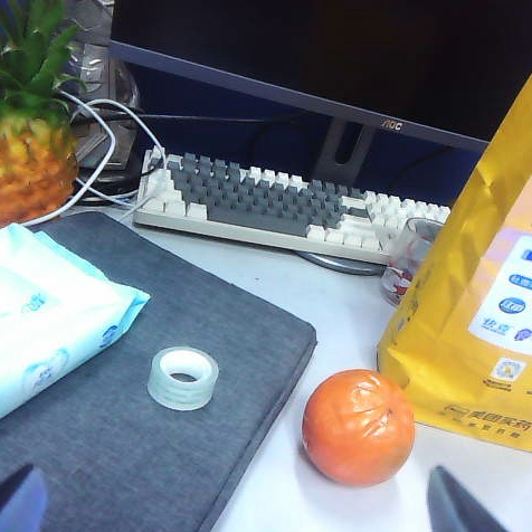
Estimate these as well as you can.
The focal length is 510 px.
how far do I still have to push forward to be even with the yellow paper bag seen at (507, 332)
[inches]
9.1 inches from the fingertips.
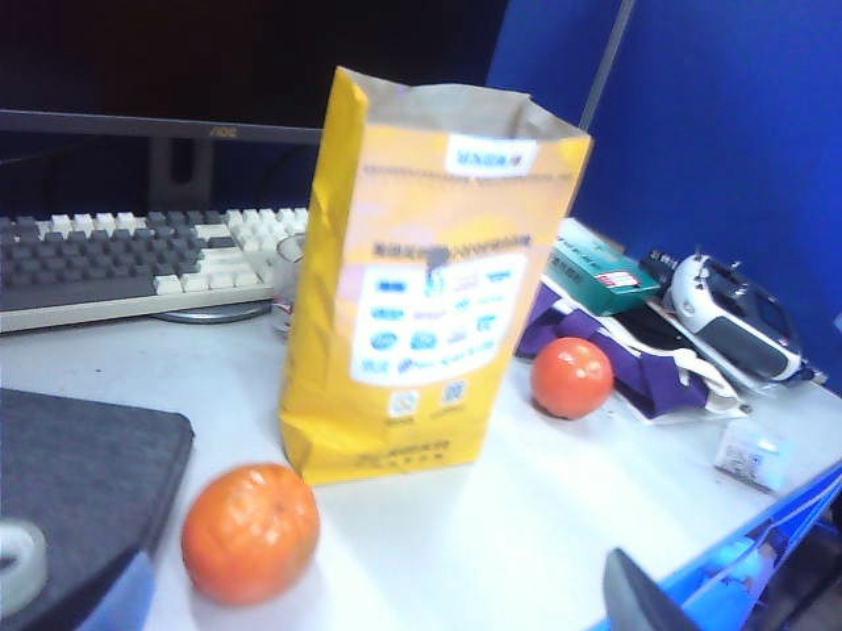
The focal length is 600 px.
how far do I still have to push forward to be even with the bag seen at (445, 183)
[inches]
9.8 inches from the fingertips.
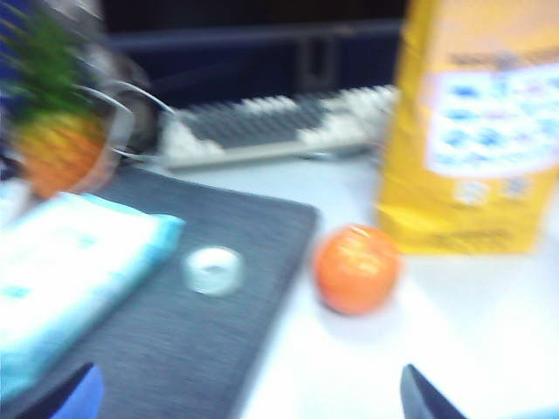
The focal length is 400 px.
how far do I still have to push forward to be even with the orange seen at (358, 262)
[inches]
7.5 inches from the fingertips.
